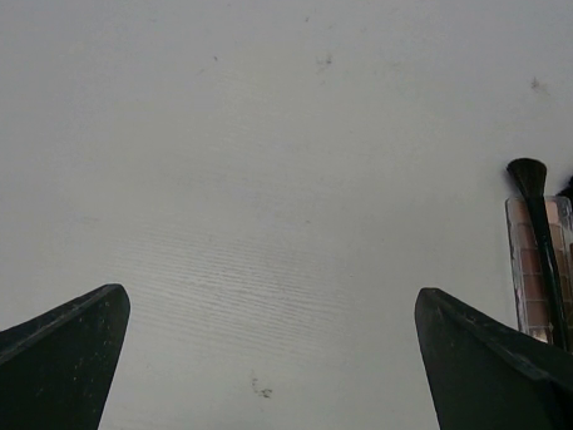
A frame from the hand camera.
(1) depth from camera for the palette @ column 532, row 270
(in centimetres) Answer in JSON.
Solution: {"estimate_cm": 37.1}
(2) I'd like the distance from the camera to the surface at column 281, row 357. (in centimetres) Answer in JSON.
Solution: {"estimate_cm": 33.9}
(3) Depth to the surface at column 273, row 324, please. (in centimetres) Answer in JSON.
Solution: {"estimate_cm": 34.6}
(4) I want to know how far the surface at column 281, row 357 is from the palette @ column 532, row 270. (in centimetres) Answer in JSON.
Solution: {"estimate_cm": 20.3}
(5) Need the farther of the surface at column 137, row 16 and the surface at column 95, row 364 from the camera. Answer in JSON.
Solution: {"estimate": "surface at column 137, row 16"}
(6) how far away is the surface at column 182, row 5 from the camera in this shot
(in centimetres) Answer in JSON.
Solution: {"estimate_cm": 41.6}
